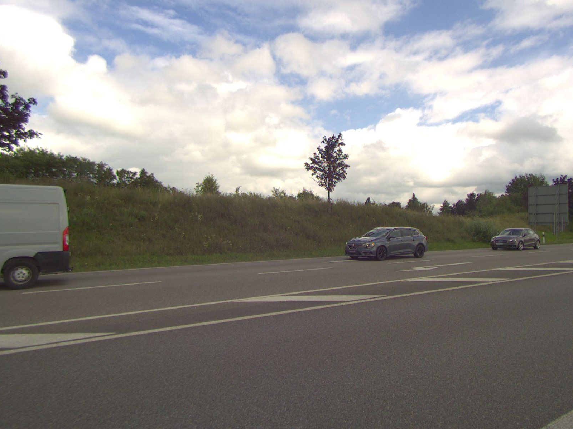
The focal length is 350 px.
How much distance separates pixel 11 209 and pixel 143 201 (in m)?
11.5

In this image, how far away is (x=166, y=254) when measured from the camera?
54.3 feet

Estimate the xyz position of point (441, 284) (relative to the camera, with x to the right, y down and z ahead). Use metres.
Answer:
(3.61, 1.58, 8.36)

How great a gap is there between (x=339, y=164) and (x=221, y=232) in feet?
35.7

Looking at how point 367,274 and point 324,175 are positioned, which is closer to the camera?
point 367,274

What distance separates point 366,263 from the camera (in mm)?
13002

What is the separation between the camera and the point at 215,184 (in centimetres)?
2779

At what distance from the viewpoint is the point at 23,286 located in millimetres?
8200

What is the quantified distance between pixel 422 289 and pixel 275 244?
13.2 m

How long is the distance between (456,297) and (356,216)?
808 inches

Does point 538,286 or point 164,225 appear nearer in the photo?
point 538,286

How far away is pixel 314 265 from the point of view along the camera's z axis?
40.8 ft

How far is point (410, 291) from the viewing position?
24.6ft

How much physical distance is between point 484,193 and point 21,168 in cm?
6046

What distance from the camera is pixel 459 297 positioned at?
6974 millimetres

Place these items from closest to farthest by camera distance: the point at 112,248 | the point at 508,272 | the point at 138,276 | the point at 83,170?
1. the point at 138,276
2. the point at 508,272
3. the point at 112,248
4. the point at 83,170

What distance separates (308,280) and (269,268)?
2.96m

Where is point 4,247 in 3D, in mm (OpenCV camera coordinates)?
(-6562, 742, 8005)

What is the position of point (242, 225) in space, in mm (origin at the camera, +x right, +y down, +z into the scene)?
(-2596, 607, 20870)

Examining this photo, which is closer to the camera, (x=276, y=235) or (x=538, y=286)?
(x=538, y=286)

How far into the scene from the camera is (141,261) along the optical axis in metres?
13.4

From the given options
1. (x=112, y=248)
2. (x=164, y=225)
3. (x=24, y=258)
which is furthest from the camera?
(x=164, y=225)

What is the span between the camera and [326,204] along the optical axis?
26518mm
